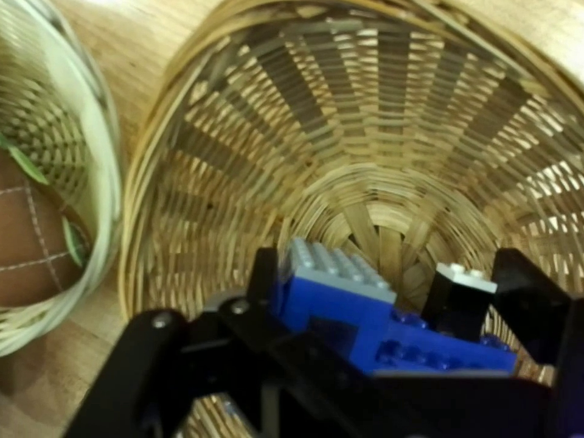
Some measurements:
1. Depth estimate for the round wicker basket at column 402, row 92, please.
146 mm
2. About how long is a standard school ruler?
About 30 centimetres
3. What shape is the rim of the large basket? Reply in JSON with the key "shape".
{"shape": "round"}
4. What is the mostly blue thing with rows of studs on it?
It is a build made of toy building bricks.
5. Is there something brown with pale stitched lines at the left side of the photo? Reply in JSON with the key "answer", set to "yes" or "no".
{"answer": "yes"}
